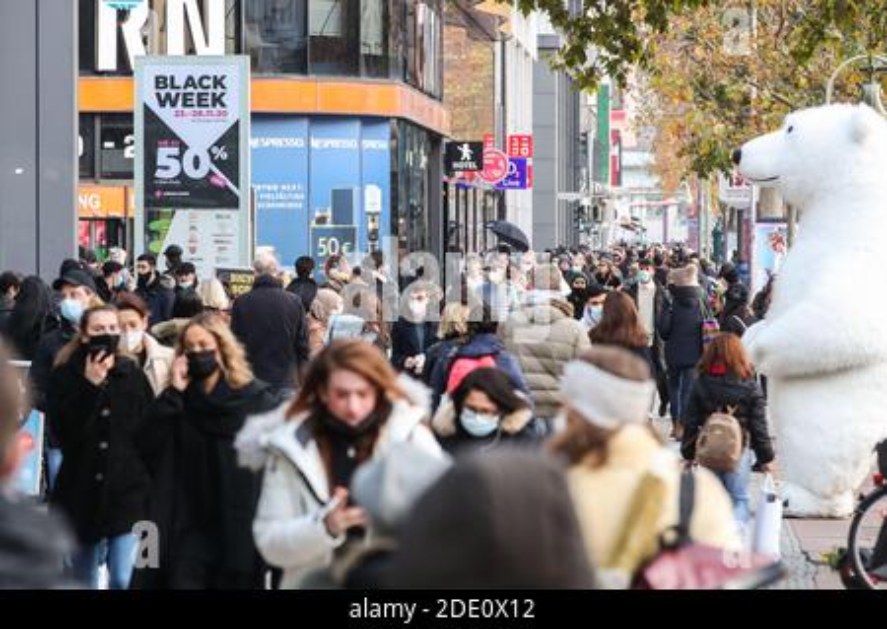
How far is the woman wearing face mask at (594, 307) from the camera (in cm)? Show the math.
Edge pixels: (598, 284), (588, 330)
Physical size ~ 41.0 cm
Size in the image = sqrt((598 - 588)**2 + (330 - 284)**2) = 47 px
Focal length ~ 2410 px
Distance from the camera = focal length * physical size / size in the image = 2410 * 41.0 / 47 = 2102.3 cm
